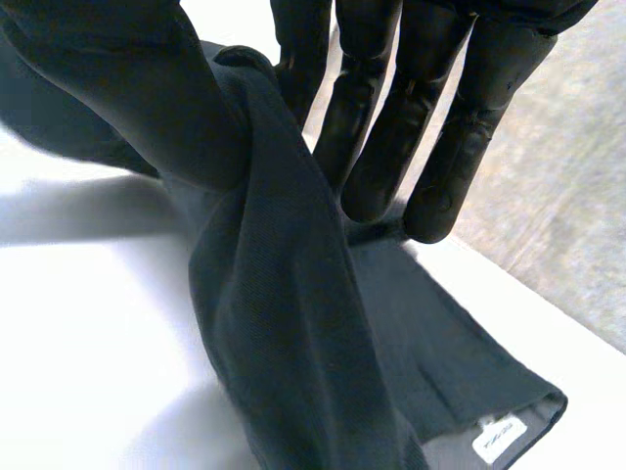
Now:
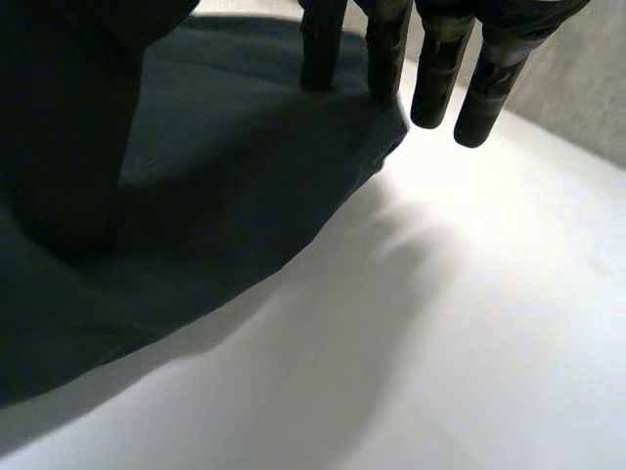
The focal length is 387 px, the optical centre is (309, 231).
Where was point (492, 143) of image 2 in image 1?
[499, 316]
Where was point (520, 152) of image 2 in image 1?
[523, 326]
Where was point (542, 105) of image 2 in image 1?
[540, 277]
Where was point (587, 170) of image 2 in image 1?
[581, 347]
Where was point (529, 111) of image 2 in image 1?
[528, 280]
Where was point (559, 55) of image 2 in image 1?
[554, 240]
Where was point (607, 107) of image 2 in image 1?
[596, 290]
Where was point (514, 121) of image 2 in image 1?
[516, 290]
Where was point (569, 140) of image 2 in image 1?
[564, 312]
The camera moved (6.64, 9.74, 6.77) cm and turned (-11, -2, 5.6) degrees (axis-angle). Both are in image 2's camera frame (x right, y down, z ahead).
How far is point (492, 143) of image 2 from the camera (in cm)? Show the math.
In image 1: (499, 316)
Lens distortion: small
With the camera's turn undone = (499, 316) rotated by (11, 2, -5.6) degrees = (516, 222)
Parallax in y = 222 − 143 = 79 px
Pixels from centre = 222 − 231 = -9 px
Depth = (focal length × move down − pixels from centre × move ahead) ÷ parallax = (387 × 9.74 − (-9) × 6.77) ÷ 79 = (3769.38 − (-60.93)) ÷ 79 = 3830.31 ÷ 79 = 48.5 cm
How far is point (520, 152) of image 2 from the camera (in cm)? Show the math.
In image 1: (523, 326)
Lens distortion: small
With the camera's turn undone = (523, 326) rotated by (11, 2, -5.6) degrees = (540, 229)
Parallax in y = 229 − 152 = 77 px
Pixels from centre = 229 − 231 = -2 px
Depth = (focal length × move down − pixels from centre × move ahead) ÷ parallax = (387 × 9.74 − (-2) × 6.77) ÷ 77 = (3769.38 − (-13.54)) ÷ 77 = 3782.92 ÷ 77 = 49.1 cm
